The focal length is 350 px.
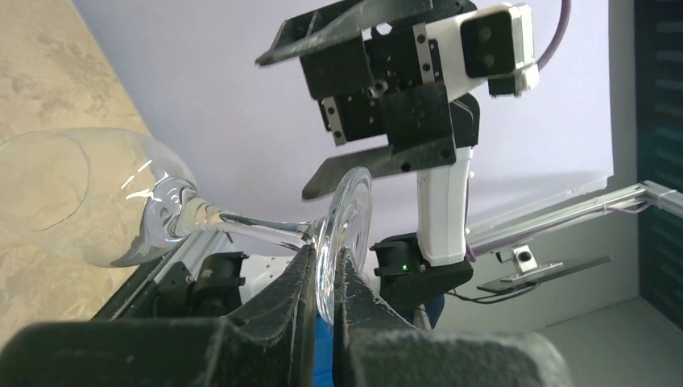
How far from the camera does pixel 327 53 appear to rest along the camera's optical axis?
25.0 centimetres

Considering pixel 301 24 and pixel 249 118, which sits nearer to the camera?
pixel 301 24

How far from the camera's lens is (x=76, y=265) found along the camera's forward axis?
41.4 cm

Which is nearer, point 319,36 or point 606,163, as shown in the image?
point 319,36

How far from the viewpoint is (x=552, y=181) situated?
0.836 meters

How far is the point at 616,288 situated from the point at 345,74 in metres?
3.553

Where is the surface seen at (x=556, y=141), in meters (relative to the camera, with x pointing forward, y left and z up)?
(0.793, -0.484, 0.127)

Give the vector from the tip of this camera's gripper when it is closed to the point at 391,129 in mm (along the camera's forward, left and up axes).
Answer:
(120, -42, 76)

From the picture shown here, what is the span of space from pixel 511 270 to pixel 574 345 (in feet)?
8.183

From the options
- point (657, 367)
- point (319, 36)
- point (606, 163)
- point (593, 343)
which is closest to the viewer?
point (319, 36)

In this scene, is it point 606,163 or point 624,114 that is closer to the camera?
point 606,163

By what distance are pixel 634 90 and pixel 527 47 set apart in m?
2.720

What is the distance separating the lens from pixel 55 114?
1.503 feet

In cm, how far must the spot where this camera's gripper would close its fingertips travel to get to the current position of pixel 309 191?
8.3

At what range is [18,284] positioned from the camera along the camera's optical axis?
1.140 ft

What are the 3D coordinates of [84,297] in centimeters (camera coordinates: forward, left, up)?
(40.9, 31.4, -12.0)

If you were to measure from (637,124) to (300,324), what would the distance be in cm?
300.8

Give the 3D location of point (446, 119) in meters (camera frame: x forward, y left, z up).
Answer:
(0.260, -0.075, 0.058)

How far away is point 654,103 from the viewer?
2.137 metres

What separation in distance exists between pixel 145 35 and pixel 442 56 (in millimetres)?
618

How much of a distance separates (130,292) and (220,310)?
0.136 m

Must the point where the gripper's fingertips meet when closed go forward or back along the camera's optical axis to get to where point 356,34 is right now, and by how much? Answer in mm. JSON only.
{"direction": "forward", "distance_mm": 67}

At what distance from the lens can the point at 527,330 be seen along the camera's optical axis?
301.0 centimetres

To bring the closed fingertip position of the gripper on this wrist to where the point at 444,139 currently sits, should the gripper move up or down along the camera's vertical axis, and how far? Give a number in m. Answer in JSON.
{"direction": "up", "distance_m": 0.067}

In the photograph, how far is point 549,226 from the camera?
2.519ft

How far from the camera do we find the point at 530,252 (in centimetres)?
78.1

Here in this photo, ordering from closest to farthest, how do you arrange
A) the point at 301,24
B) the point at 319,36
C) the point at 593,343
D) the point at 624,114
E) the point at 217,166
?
the point at 319,36 < the point at 301,24 < the point at 217,166 < the point at 624,114 < the point at 593,343
